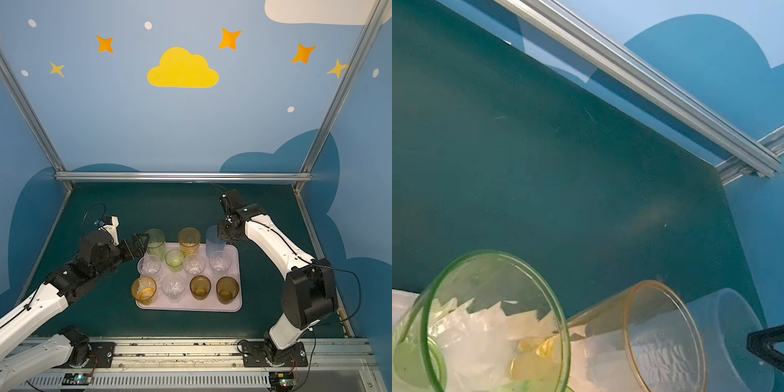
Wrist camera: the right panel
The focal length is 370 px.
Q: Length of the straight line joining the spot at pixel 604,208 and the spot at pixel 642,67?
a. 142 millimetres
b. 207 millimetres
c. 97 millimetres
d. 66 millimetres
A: b
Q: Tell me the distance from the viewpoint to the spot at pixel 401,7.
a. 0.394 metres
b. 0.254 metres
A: a
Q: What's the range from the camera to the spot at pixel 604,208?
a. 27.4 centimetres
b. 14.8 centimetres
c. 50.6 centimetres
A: c
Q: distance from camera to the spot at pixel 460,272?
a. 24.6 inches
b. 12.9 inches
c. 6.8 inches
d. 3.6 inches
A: c
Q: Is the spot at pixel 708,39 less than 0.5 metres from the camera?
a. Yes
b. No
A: b
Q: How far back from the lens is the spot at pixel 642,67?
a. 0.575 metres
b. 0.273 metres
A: a
